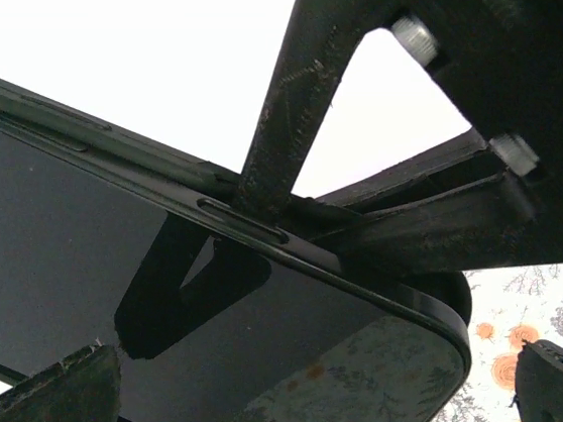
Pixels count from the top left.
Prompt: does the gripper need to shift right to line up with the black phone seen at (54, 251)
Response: No

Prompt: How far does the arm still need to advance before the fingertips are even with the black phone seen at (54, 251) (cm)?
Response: Around 0.6cm

